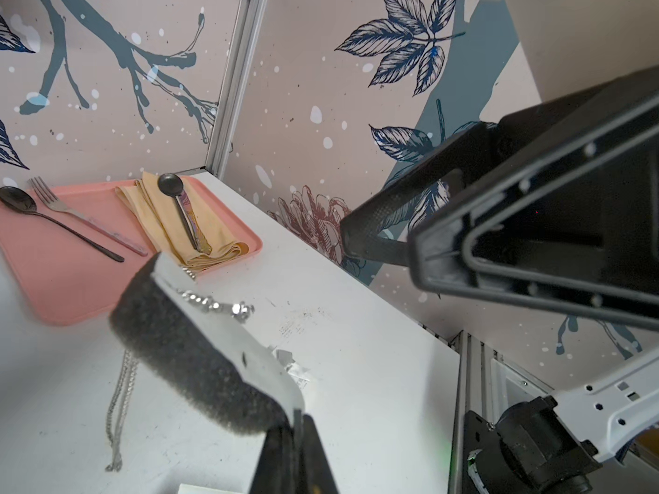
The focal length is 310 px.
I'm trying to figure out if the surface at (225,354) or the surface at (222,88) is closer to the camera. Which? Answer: surface at (225,354)
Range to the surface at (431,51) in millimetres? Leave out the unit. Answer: 585
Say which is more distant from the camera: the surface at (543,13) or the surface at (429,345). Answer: surface at (429,345)
